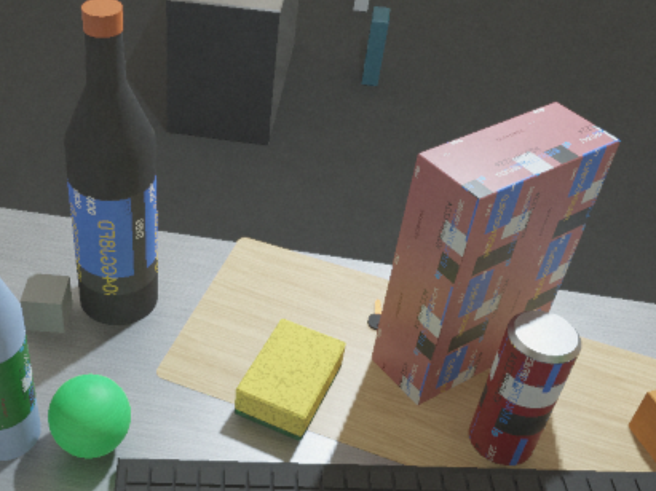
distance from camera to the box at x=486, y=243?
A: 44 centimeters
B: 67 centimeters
B

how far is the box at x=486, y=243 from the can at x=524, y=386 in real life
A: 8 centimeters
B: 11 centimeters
B

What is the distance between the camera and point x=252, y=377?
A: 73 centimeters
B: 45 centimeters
A

